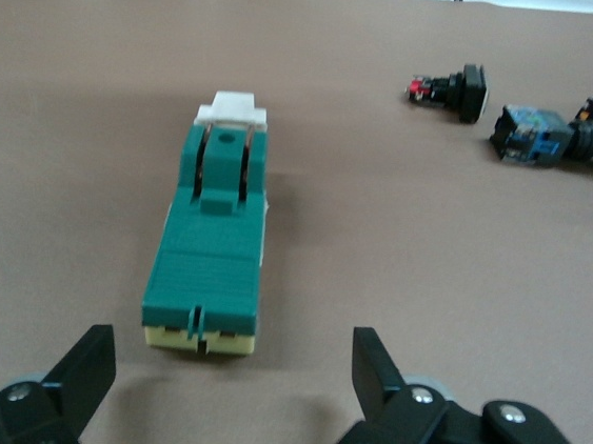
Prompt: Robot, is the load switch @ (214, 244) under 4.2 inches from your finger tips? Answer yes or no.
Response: yes

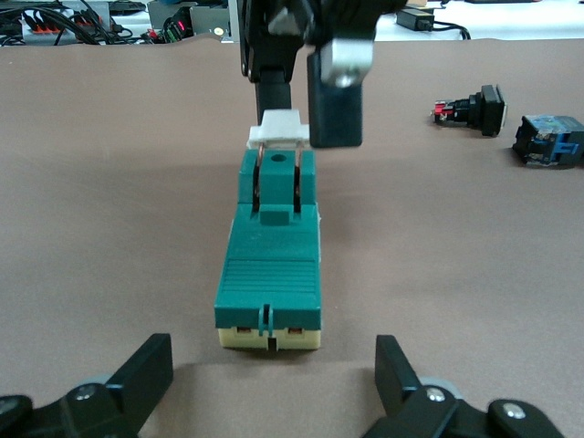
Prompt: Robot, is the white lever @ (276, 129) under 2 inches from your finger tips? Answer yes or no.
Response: no

